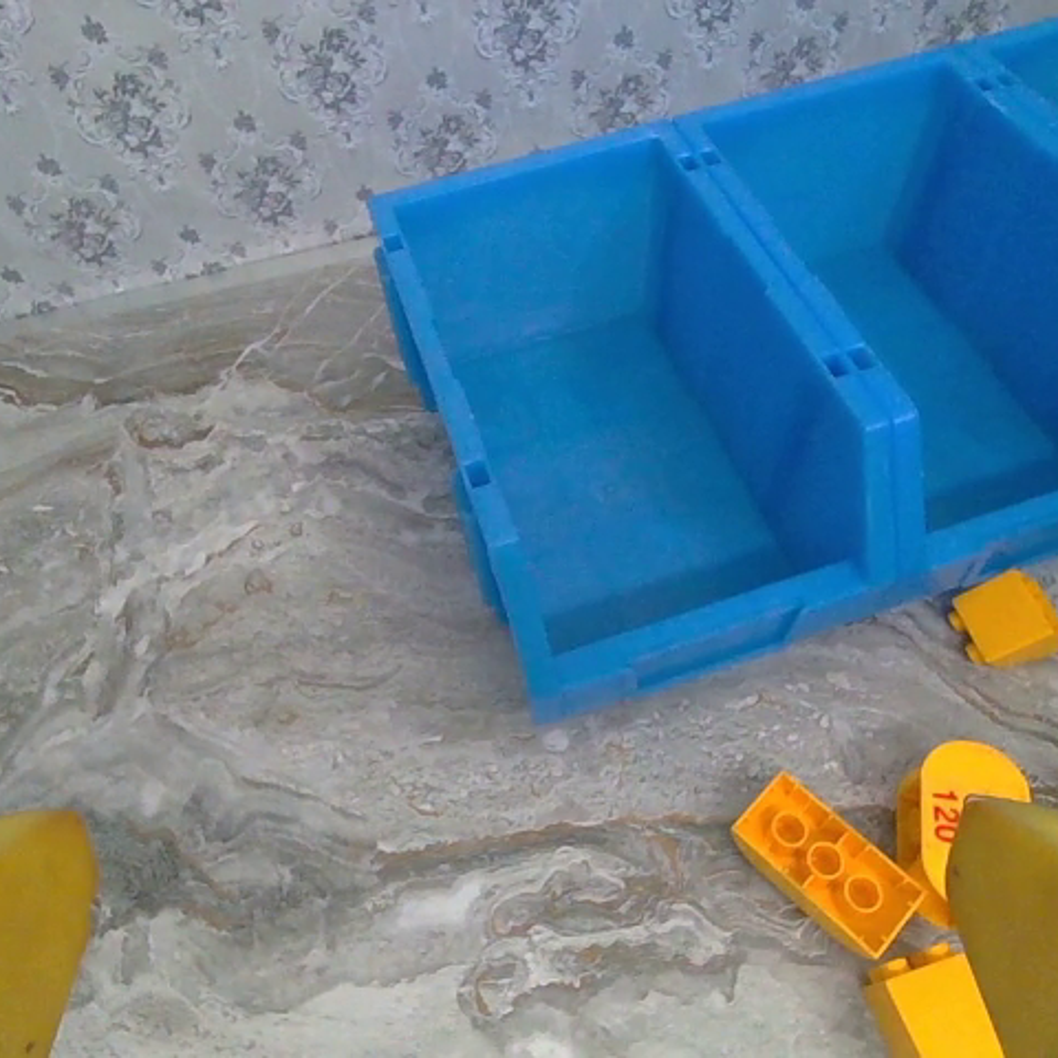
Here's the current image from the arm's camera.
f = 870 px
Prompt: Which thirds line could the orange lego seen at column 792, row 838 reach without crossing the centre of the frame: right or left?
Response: right

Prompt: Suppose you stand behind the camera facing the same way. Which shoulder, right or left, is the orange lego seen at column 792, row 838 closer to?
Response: right

